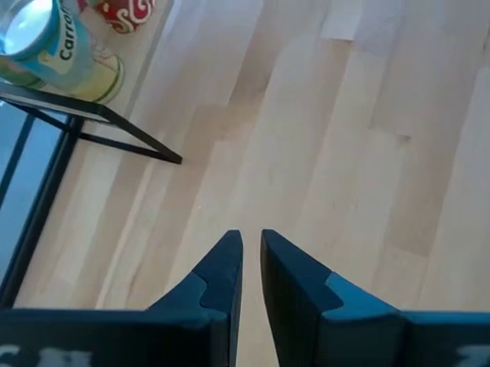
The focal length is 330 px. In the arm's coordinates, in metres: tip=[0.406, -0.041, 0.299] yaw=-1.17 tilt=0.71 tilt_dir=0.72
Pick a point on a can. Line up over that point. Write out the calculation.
Can: at (41, 37)
Where the gripper would land: (297, 281)
Offset right in the image ≈ -0.174 m
Offset up in the image ≈ 0.184 m
Image right, in the arm's axes = (cos(yaw), sin(yaw)) = (cos(-1.17), sin(-1.17)) = (0.390, -0.921)
Image up, in the arm's axes = (-sin(yaw), cos(yaw)) = (0.921, 0.390)
Move = offset right × image right + offset up × image up = -0.174 × (0.390, -0.921) + 0.184 × (0.921, 0.390) = (0.102, 0.232) m
Goal = tip + move = (0.406, -0.041) + (0.102, 0.232) = (0.508, 0.191) m
Distance to move = √(0.102² + 0.232²) = 0.253 m
Lined up to begin with (within 0.02 m)? 0.253 ≥ 0.02, so no
